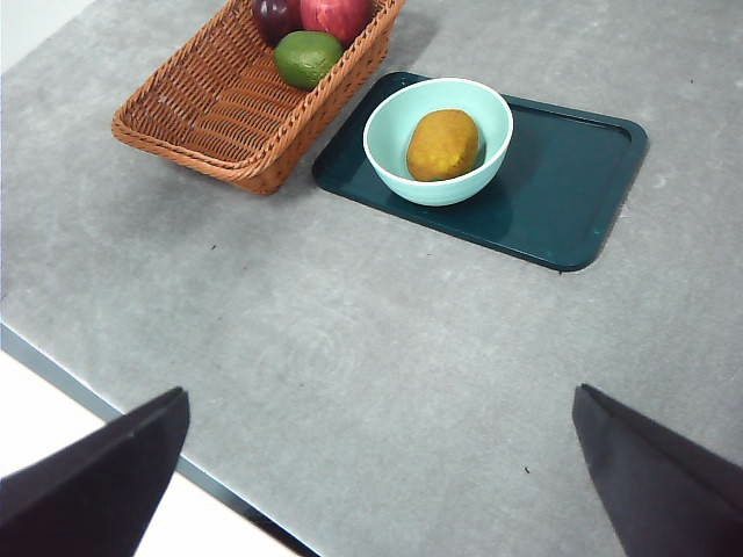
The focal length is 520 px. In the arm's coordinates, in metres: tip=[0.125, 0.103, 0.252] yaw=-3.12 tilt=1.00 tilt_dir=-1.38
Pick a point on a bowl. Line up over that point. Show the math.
Bowl: pixel (392, 121)
Where the gripper would land: (476, 550)
Offset right in the image ≈ -0.035 m
Offset up in the image ≈ 0.322 m
Image right, in the arm's axes = (cos(yaw), sin(yaw)) = (cos(-3.12), sin(-3.12)) = (-1.000, -0.022)
Image up, in the arm's axes = (-sin(yaw), cos(yaw)) = (0.022, -1.000)
Move = offset right × image right + offset up × image up = -0.035 × (-1.000, -0.022) + 0.322 × (0.022, -1.000) = (0.042, -0.321) m
Goal = tip + move = (0.125, 0.103) + (0.042, -0.321) = (0.167, -0.218) m
Distance to move = √(0.042² + (-0.321)²) = 0.324 m
Lined up already (within 0.02 m)? 0.324 ≥ 0.02, so no
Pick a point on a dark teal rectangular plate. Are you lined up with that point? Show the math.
Dark teal rectangular plate: pixel (548, 209)
Where the gripper would land: (476, 550)
Offset right in the image ≈ 0.082 m
Offset up in the image ≈ 0.244 m
Image right, in the arm's axes = (cos(yaw), sin(yaw)) = (cos(-3.12), sin(-3.12)) = (-1.000, -0.022)
Image up, in the arm's axes = (-sin(yaw), cos(yaw)) = (0.022, -1.000)
Move = offset right × image right + offset up × image up = 0.082 × (-1.000, -0.022) + 0.244 × (0.022, -1.000) = (-0.077, -0.246) m
Goal = tip + move = (0.125, 0.103) + (-0.077, -0.246) = (0.048, -0.143) m
Distance to move = √((-0.077)² + (-0.246)²) = 0.258 m
Lined up (within 0.02 m)? 0.258 ≥ 0.02, so no
